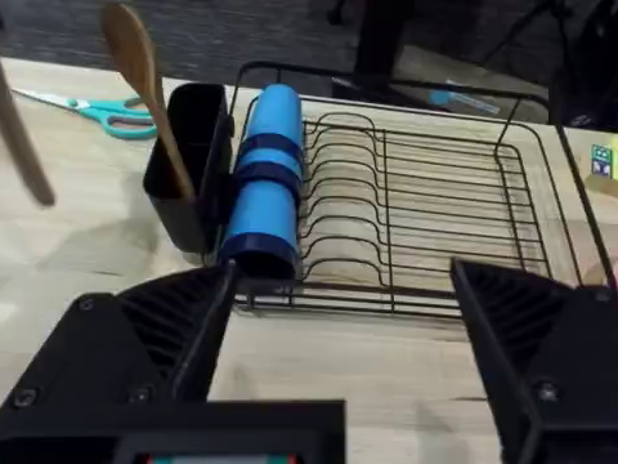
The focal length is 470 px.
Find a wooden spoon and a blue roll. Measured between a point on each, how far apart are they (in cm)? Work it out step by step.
Wooden spoon: at (130, 44), depth ≈ 40.8 cm
Blue roll: at (259, 244), depth ≈ 43.5 cm
Difference in the image plane ≈ 20.5 cm
Depth difference = 43.5 - 40.8 = 2.7 cm
Distance = √(difference in the image plane² + depth difference²) = √(20.5² + 2.7²) = 20.7 cm
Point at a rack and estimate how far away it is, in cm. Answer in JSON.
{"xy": [419, 197], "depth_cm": 61.5}
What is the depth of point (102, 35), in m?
2.044
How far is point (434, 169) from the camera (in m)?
0.646
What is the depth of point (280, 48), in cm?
224.4
